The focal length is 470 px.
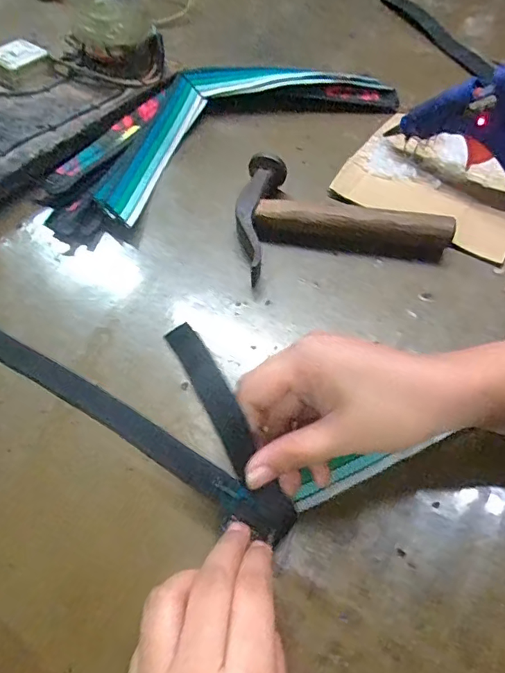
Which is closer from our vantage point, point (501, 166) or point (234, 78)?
point (501, 166)

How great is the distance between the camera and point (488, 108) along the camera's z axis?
0.371 meters

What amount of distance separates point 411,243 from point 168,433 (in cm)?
23.3

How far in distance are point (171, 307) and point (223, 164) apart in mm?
175

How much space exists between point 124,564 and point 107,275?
20.8 centimetres

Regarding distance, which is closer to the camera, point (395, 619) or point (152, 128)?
point (395, 619)

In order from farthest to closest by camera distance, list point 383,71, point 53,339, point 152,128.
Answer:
1. point 383,71
2. point 152,128
3. point 53,339

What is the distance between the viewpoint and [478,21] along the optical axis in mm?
805

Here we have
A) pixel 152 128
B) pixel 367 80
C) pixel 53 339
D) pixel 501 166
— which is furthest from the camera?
pixel 367 80

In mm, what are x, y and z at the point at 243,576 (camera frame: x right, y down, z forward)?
(-4, 105, 206)

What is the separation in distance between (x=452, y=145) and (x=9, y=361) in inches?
16.11

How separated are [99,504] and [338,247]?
0.840 feet

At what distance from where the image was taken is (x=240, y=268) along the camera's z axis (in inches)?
14.34

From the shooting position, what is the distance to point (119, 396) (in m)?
0.305

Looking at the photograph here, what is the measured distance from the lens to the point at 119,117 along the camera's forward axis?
0.450 m

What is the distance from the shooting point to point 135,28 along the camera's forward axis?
0.444 meters

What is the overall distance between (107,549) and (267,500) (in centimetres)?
9.1

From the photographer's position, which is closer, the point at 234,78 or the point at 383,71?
the point at 234,78

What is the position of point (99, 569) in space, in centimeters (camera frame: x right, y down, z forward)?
(-8.1, 12.3, 24.9)

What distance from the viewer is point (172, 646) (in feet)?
0.601

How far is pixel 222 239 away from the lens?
385mm

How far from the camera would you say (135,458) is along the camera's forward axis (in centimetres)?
28.2

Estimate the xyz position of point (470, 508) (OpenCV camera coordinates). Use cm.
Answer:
(12.2, 9.7, 26.4)
